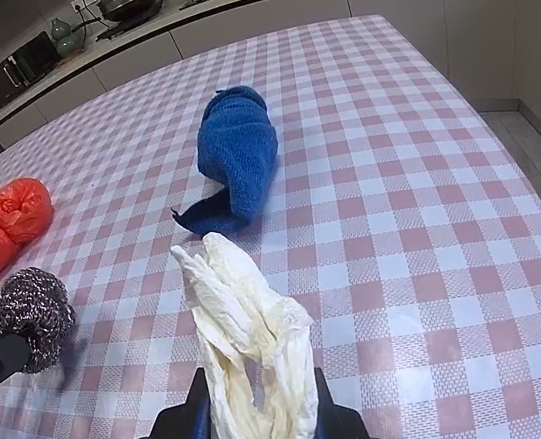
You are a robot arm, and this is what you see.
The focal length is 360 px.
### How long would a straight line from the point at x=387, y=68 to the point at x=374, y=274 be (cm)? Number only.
24.0

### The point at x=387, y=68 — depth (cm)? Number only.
31.6

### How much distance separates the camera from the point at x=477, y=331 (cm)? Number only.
12.9

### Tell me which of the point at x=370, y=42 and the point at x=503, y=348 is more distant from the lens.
point at x=370, y=42

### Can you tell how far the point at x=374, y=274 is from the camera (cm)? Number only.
16.3

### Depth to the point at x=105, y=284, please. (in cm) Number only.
21.2

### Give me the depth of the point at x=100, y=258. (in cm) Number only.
23.2

